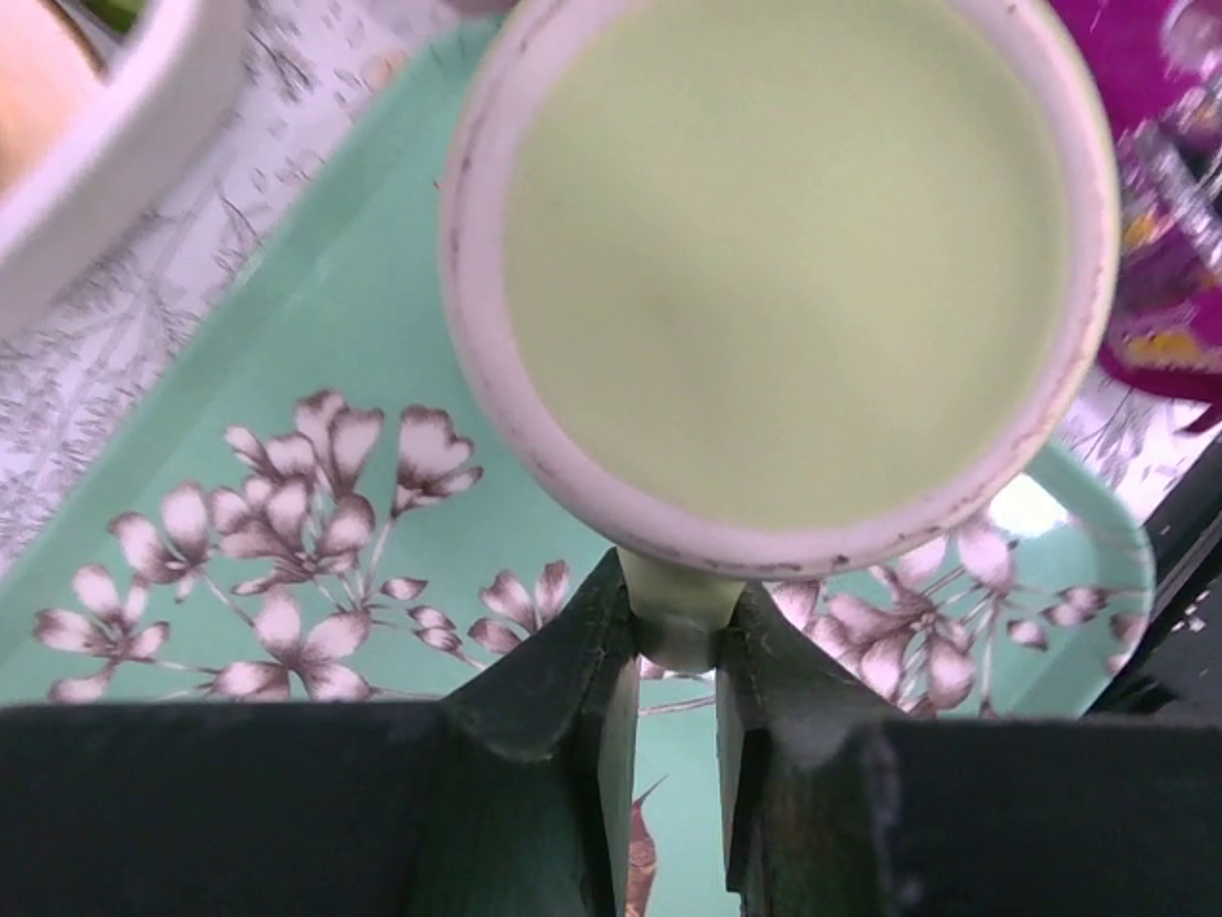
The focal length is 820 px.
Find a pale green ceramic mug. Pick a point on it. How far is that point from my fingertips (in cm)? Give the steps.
Where the fingertips would meet: pixel (677, 571), depth ≈ 14.9 cm
Pale green ceramic mug: pixel (778, 224), depth ≈ 7.0 cm
Forward = object depth − fingertip depth = 7.0 − 14.9 = -7.9 cm
Right of the fingertips ≈ 1.0 cm
Down from the fingertips ≈ -3.9 cm
Straight-line distance = √(forward² + right² + down²) = √((-7.9)² + 1.0² + (-3.9)²) = 8.9 cm
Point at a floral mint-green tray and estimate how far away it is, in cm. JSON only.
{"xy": [306, 545], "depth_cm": 27.6}
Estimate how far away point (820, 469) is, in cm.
7.4
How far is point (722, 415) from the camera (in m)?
0.074
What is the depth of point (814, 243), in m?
0.070
